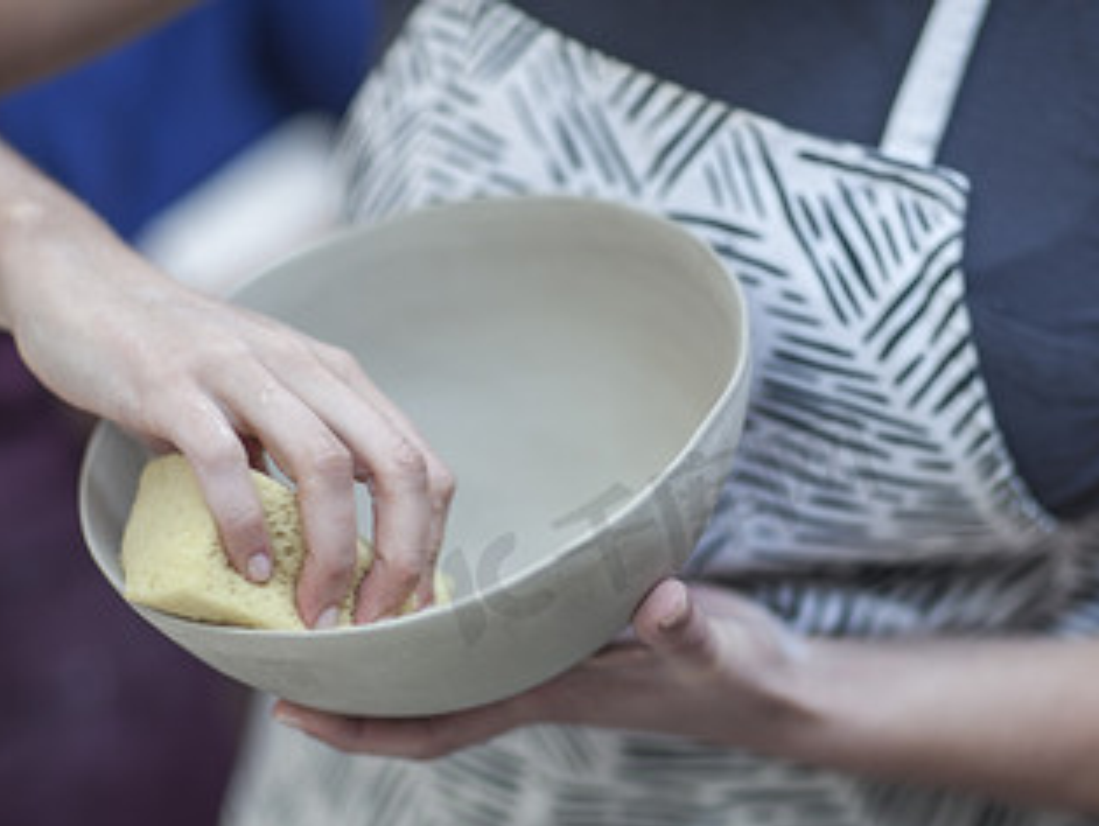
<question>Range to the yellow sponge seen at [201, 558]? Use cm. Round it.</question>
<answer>75 cm</answer>
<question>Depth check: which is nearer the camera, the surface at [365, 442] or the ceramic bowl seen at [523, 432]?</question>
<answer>the surface at [365, 442]</answer>
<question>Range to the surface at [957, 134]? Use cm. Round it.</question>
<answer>83 cm</answer>
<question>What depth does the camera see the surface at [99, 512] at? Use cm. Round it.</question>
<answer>81 cm</answer>
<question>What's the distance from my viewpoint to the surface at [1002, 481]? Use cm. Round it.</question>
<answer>85 cm</answer>
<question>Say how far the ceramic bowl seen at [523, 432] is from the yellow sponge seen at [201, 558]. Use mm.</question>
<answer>210 mm</answer>
